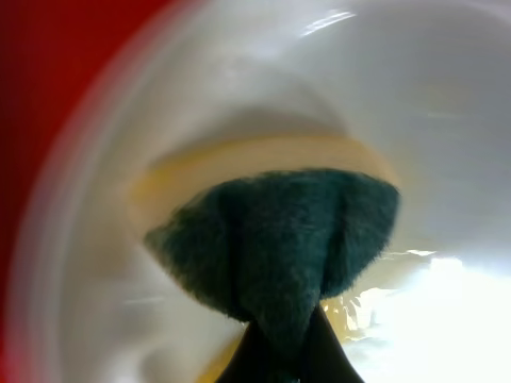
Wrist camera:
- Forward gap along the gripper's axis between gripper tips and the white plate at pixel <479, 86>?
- 0.031 meters
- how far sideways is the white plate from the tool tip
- Right 0.054 meters
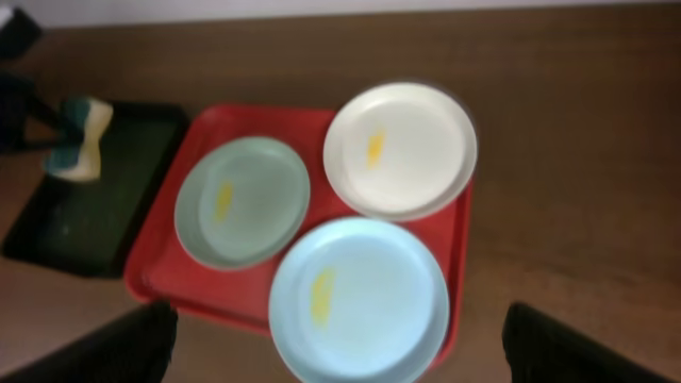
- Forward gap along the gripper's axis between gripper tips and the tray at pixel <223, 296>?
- 0.250 meters
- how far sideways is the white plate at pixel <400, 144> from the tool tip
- Right 0.079 meters
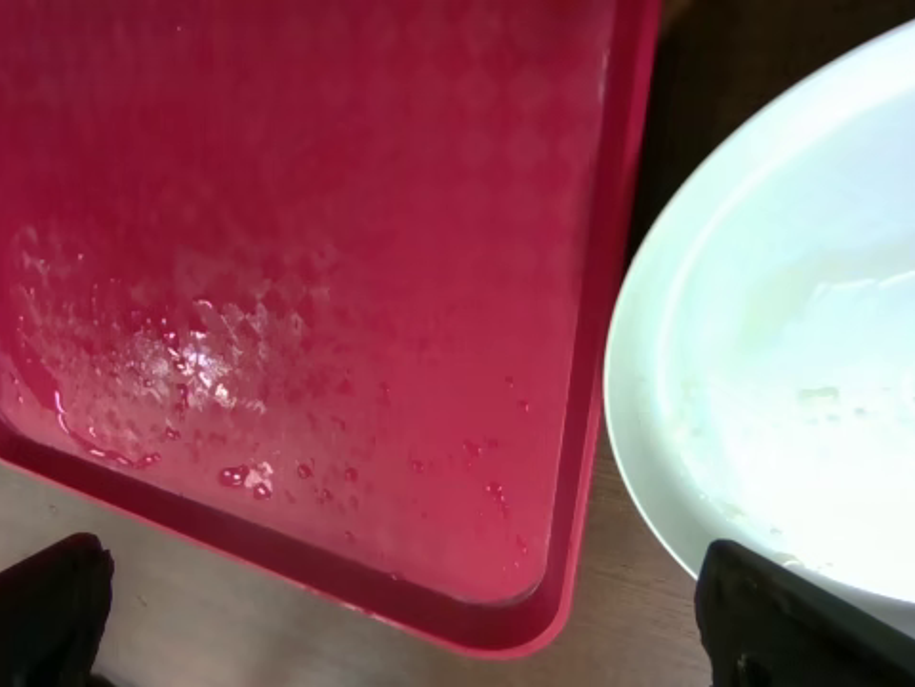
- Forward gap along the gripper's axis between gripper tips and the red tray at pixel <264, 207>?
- 0.189 meters
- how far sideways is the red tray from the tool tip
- Left 0.059 meters
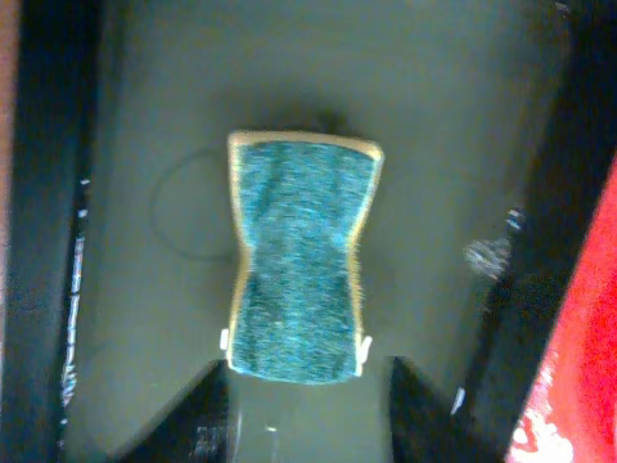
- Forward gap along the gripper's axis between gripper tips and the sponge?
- 0.068 meters
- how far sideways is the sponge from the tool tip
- Left 0.002 meters
